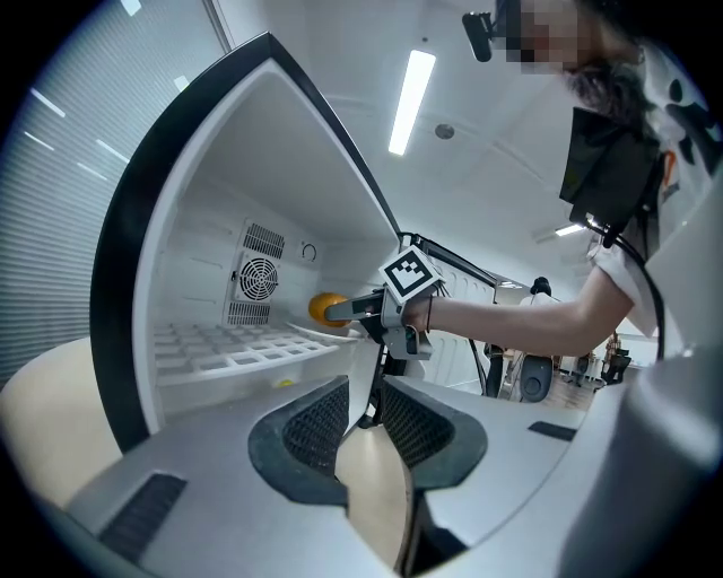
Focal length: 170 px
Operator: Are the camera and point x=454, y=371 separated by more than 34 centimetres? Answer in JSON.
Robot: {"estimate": true}
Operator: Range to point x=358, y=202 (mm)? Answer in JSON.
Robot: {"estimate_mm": 241}
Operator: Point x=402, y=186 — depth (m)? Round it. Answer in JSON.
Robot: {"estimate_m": 2.72}
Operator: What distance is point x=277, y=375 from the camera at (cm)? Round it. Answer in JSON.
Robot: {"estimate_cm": 36}
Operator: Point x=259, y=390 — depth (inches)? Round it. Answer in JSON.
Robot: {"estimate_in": 12}
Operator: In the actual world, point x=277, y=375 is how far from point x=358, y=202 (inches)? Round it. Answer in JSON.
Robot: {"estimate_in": 16}
